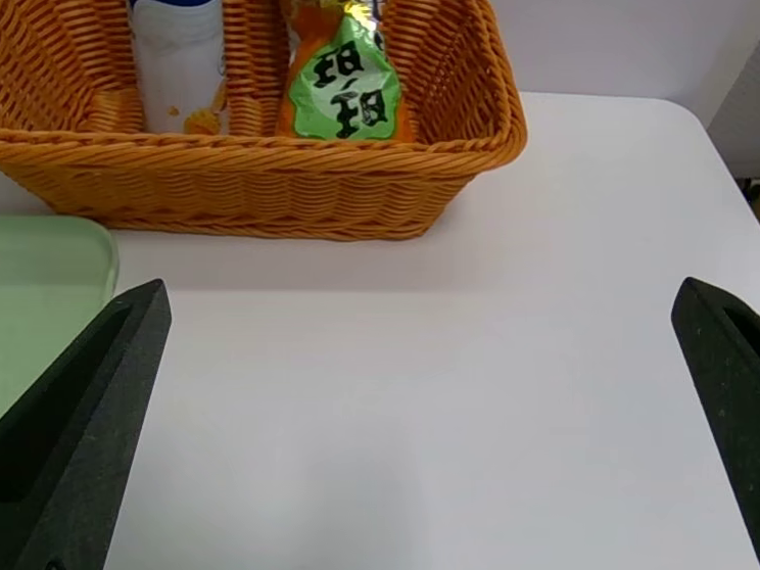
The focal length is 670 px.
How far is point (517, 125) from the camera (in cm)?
33.3
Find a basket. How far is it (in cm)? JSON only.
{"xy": [32, 108], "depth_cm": 38.7}
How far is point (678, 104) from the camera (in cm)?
52.5
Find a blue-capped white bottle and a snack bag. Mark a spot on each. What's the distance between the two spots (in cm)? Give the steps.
Blue-capped white bottle: pixel (186, 86), depth ≈ 36.0 cm
Snack bag: pixel (344, 101), depth ≈ 36.1 cm
Offset across the image ≈ 8.6 cm
Depth offset = 36.1 - 36.0 = 0.1 cm
Total distance = √(offset across the image² + depth offset²) = √(8.6² + 0.1²) = 8.6 cm
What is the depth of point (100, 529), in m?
0.093
